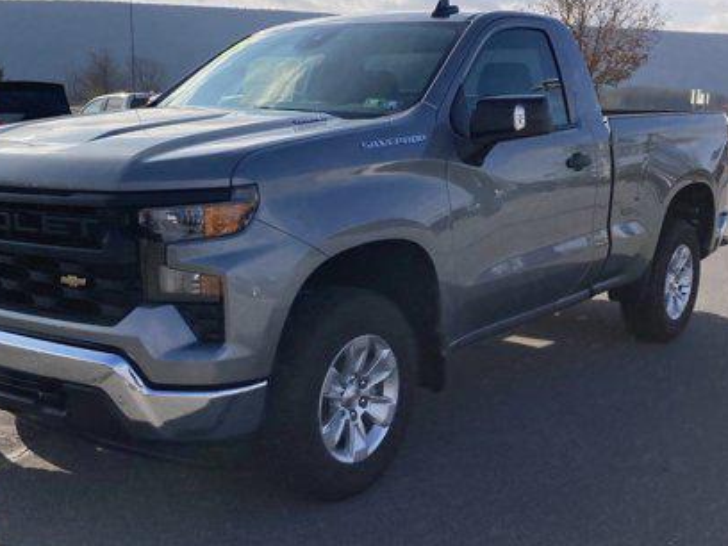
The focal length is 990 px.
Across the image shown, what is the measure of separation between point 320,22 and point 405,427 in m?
2.32

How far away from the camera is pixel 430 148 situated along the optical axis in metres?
4.08

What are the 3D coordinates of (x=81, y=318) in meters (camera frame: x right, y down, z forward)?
(-0.96, 0.15, 3.32)

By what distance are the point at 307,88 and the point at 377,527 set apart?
2078 millimetres

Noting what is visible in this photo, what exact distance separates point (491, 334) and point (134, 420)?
200 centimetres

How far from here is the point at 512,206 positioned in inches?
180

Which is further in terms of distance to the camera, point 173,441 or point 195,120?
point 195,120

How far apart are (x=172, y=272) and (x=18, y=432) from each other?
171 centimetres

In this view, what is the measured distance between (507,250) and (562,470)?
1019mm

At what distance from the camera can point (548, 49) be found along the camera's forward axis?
5306 millimetres

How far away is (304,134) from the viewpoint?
12.0ft

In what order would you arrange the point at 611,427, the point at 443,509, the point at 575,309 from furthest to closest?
the point at 575,309, the point at 611,427, the point at 443,509

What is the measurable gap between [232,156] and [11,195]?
0.81m

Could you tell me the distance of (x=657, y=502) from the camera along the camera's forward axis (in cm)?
396

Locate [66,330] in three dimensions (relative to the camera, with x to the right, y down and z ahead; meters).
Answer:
(-1.00, 0.20, 3.30)

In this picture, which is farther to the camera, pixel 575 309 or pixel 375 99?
pixel 575 309

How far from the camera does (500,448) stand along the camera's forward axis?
452 centimetres

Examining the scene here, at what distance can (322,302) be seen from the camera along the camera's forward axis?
3.62 meters

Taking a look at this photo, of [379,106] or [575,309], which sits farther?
[575,309]

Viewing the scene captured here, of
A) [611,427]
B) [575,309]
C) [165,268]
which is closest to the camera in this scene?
[165,268]

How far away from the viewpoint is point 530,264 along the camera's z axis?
480 centimetres

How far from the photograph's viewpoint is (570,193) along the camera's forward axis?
506 cm

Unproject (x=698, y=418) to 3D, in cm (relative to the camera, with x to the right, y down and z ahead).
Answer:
(168, 73, 503)
